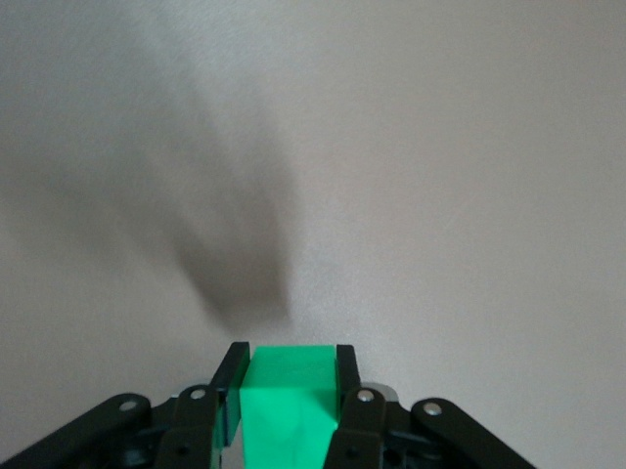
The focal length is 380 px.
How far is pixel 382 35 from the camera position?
198 mm

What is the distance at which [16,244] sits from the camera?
0.185 m

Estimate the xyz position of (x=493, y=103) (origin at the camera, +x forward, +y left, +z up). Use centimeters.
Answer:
(21.6, -10.2, 7.8)

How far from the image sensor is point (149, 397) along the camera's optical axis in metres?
0.212

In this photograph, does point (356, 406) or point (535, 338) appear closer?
point (356, 406)

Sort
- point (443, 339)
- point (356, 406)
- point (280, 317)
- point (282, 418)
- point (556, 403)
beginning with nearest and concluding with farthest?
point (356, 406)
point (282, 418)
point (280, 317)
point (443, 339)
point (556, 403)

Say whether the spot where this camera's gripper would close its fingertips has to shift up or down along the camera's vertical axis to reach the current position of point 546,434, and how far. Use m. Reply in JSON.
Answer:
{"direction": "down", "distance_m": 0.080}

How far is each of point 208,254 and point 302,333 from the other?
0.232 feet

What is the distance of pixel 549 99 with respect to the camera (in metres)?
0.222

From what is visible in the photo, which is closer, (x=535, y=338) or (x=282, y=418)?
(x=282, y=418)

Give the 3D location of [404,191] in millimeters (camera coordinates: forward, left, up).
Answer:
(216, -50, 27)

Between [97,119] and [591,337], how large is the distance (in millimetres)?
333

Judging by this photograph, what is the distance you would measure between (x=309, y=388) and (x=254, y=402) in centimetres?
2.1

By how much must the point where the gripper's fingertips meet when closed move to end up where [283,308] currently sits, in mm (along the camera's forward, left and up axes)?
(52, 8, 23)

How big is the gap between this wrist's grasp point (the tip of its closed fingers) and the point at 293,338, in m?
0.057

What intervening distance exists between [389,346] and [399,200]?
0.295 ft

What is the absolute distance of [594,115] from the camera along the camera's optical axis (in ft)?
0.753

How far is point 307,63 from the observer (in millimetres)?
194

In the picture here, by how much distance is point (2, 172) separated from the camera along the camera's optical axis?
0.178 m

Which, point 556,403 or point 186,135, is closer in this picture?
point 186,135

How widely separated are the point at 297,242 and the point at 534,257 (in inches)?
6.03

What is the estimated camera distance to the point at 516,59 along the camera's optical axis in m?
0.214

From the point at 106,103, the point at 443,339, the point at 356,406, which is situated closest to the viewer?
the point at 356,406

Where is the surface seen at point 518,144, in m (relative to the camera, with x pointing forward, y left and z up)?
(0.224, -0.121, 0.056)

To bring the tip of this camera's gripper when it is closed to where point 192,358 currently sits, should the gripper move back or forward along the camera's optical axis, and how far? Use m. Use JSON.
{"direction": "forward", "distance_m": 0.047}

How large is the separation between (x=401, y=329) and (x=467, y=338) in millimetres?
47

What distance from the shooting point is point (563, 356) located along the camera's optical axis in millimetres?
261
